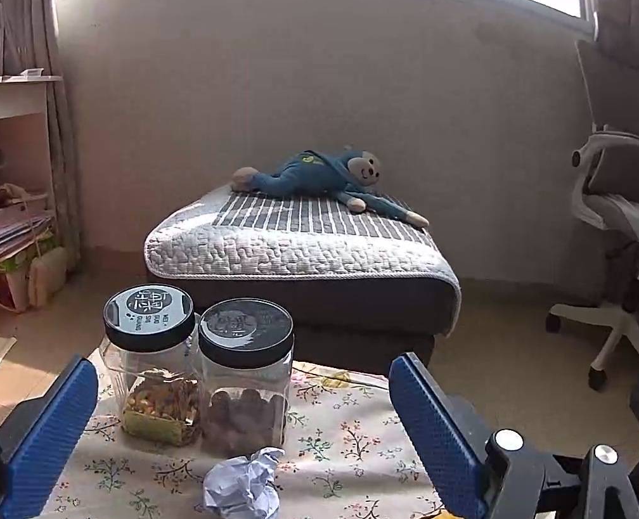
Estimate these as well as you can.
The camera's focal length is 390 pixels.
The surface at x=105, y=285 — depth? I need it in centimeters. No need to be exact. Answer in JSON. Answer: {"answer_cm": 119}
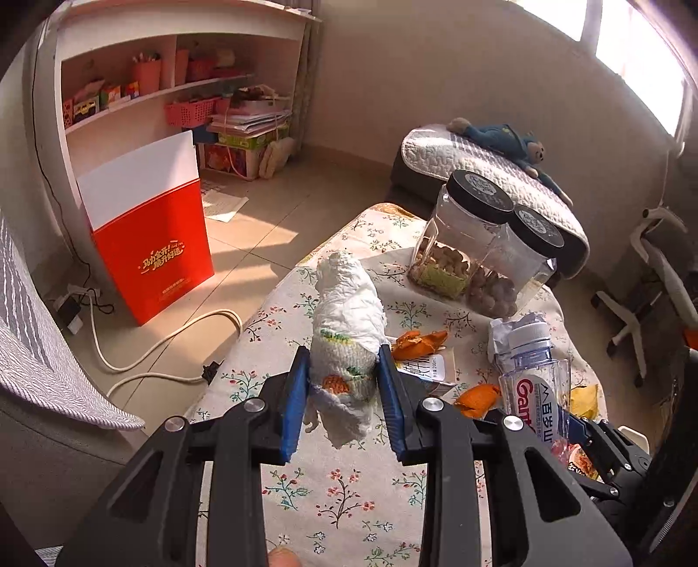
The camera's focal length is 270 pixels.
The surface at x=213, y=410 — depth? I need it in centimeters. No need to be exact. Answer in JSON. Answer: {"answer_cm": 22}
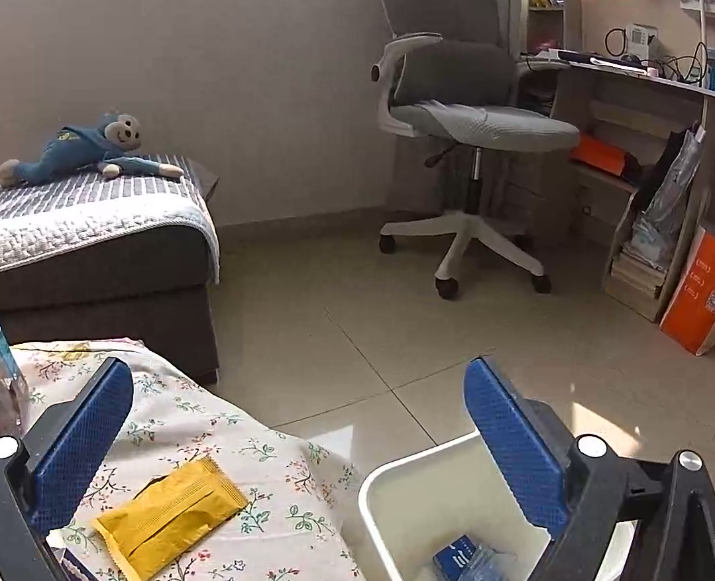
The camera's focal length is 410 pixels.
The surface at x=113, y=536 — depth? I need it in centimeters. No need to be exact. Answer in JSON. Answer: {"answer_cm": 25}
